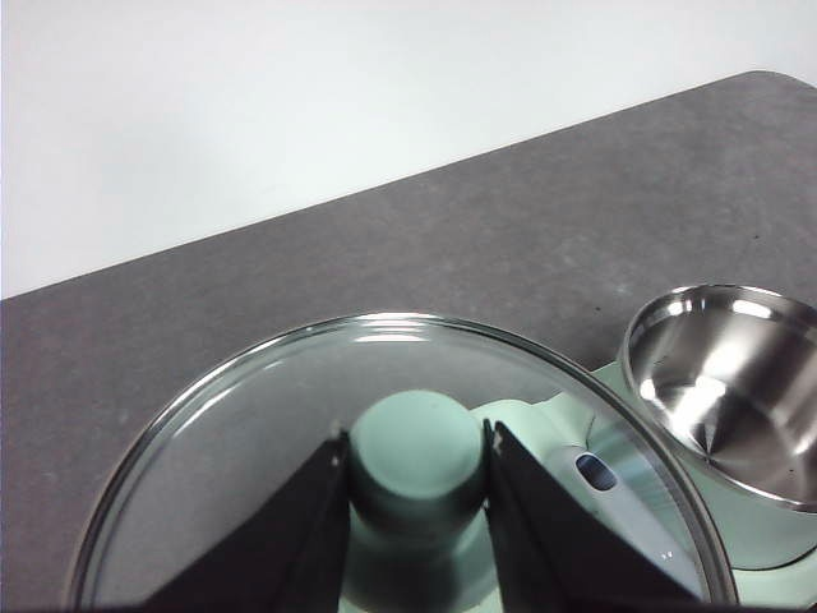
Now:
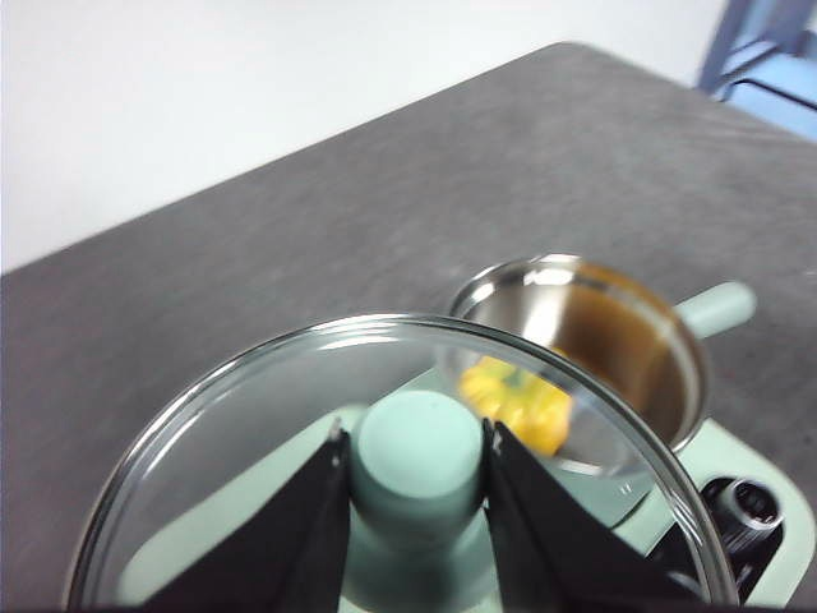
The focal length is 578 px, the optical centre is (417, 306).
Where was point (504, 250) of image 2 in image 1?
[677, 274]
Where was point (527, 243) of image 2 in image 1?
[703, 270]
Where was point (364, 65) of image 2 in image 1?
[553, 80]
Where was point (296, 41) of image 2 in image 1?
[496, 52]
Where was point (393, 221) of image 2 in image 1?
[563, 232]
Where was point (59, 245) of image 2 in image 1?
[264, 217]
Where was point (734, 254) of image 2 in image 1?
out of view
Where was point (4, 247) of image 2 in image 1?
[223, 212]
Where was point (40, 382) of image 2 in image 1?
[241, 331]
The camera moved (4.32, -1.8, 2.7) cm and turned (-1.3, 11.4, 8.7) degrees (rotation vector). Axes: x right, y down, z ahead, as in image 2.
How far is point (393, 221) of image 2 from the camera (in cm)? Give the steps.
Match in image 1: (563, 232)
Lens distortion: small
Corrected for the turn = (563, 232) rotated by (1.3, -11.4, -8.7) degrees = (432, 209)
Parallax in x = 432 - 393 = 39 px
Pixels from centre = 432 - 417 = 15 px
Depth = (focal length * move right - pixels from centre * move ahead) / parallax = (578 * 4.32 - 15 * 2.7) / 39 = (2496.96 - 40.5) / 39 = 2456.46 / 39 = 63.0 cm
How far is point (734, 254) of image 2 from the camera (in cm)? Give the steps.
Match in image 1: out of view, so can't triangulate
Depth by eye ~ 62.3 cm
